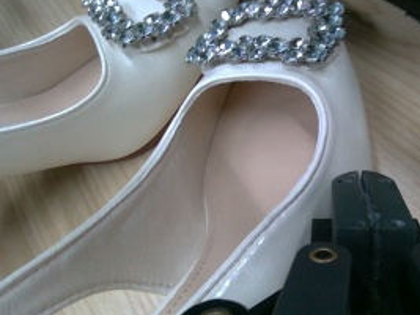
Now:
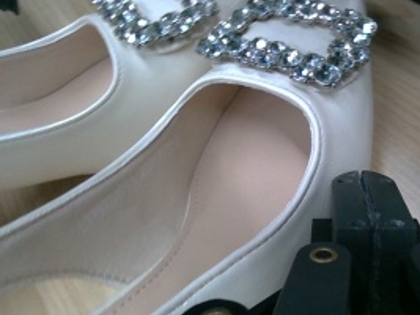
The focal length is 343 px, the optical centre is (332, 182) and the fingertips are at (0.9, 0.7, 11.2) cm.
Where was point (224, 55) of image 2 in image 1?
[215, 59]
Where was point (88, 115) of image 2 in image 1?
[80, 109]
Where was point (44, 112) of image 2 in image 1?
[42, 106]
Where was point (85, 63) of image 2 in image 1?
[78, 62]
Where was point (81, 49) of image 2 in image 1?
[74, 48]
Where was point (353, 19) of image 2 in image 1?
[322, 5]
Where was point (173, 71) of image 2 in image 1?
[157, 68]
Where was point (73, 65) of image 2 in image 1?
[67, 63]
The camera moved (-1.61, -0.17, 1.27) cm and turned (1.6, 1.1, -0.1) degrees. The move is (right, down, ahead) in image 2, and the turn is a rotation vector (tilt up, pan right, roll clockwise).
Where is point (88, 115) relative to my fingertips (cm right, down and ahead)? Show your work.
Match in image 1: (80, 109)
Lens distortion: small
Corrected for the turn = (80, 109) rotated by (-1.6, -1.1, 0.1) degrees = (71, 118)
Parallax in x = 71 - 88 = -17 px
Pixels from centre = 71 - 332 = -261 px
Depth = (focal length * move right - pixels from centre * move ahead) / parallax = (343 * (-1.61) - (-261) * 1.27) / (-17) = (-552.23 - (-331.47)) / (-17) = -220.76 / (-17) = 13.0 cm
Right of the camera = (x - centre x) * depth / focal length = (88 - 332) * 13.0 / 343 = -9.2 cm
Down from the camera = (y - centre y) * depth / focal length = (115 - 182) * 13.0 / 343 = -2.5 cm
Offset = (right, down, depth) - fingertips = (-9.2, -2.5, 13.0) - (0.9, 0.7, 11.2) = (-10.1, -3.2, 1.8) cm
Would closing now pinch that exact spot? no
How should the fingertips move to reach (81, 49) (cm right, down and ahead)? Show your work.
Match in image 1: (74, 48)
Lens distortion: small
Corrected for the turn = (74, 48) rotated by (-1.6, -1.1, 0.1) degrees = (67, 57)
Parallax in x = 67 - 81 = -14 px
Pixels from centre = 67 - 332 = -265 px
Depth = (focal length * move right - pixels from centre * move ahead) / parallax = (343 * (-1.61) - (-265) * 1.27) / (-14) = (-552.23 - (-336.55)) / (-14) = -215.68 / (-14) = 15.4 cm
Right of the camera = (x - centre x) * depth / focal length = (81 - 332) * 15.4 / 343 = -11.3 cm
Down from the camera = (y - centre y) * depth / focal length = (49 - 182) * 15.4 / 343 = -6.0 cm
Offset = (right, down, depth) - fingertips = (-11.3, -6.0, 15.4) - (0.9, 0.7, 11.2) = (-12.2, -6.7, 4.2) cm
Would closing now pinch that exact spot? no
